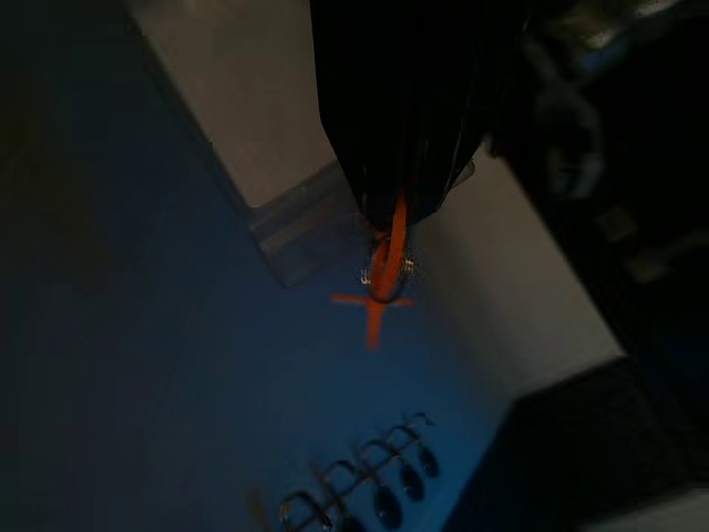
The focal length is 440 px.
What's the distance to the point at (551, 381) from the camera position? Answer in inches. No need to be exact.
~34 inches
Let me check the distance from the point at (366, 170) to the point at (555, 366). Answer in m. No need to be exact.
~0.90 meters
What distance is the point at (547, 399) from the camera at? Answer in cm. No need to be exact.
~87 centimeters
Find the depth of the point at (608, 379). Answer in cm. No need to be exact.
~83 centimeters
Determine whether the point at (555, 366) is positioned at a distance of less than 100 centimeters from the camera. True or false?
true
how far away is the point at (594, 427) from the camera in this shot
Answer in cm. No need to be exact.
~84 centimeters
